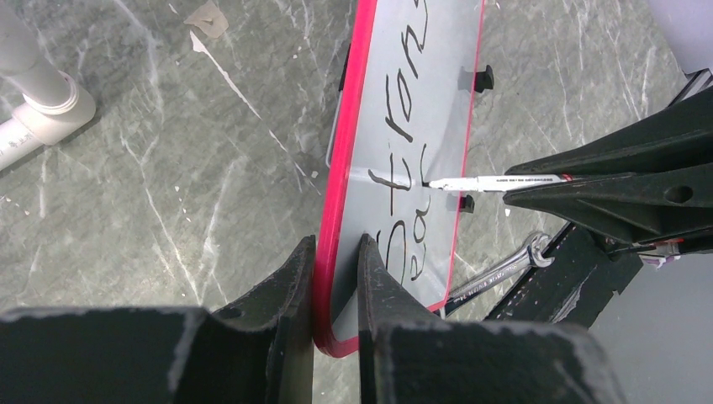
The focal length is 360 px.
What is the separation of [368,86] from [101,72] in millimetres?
292

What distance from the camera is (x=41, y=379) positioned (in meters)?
0.031

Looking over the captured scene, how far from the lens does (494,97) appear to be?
0.450 metres

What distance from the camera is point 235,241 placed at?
33.9 cm

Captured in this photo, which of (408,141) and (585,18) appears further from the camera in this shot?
(585,18)

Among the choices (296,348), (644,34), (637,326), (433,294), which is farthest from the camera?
(644,34)

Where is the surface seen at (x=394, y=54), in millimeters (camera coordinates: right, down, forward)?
(17, -66, 160)

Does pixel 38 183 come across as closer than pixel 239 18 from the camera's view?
Yes

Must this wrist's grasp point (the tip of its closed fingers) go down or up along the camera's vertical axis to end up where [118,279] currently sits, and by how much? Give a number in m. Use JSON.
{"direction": "down", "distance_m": 0.047}

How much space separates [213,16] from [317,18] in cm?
10.3

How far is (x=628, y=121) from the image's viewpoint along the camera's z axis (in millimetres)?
531

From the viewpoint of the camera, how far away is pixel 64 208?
29.6 centimetres

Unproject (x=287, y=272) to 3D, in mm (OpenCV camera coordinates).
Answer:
(-19, 19, 104)

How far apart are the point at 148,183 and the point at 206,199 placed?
50 mm

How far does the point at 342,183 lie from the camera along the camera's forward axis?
0.122 metres

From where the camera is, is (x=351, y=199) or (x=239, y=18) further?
(x=239, y=18)

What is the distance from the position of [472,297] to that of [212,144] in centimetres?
32.3

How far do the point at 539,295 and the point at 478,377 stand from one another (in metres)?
0.486

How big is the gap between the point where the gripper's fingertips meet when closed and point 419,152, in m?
0.094

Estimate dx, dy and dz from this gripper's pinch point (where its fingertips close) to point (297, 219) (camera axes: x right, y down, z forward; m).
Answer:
(-0.051, -0.003, 0.210)

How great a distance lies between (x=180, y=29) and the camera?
332 millimetres

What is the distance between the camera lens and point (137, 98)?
31.8 cm

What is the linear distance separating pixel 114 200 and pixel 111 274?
63 millimetres

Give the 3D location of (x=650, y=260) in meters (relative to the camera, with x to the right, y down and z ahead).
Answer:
(0.429, 0.082, 0.522)

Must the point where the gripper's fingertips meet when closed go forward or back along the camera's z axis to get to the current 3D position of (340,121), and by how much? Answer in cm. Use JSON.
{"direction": "back", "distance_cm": 2.4}

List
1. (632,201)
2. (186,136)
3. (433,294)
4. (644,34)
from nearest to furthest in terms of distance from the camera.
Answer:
1. (632,201)
2. (433,294)
3. (186,136)
4. (644,34)

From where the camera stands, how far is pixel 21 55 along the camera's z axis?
0.197 meters
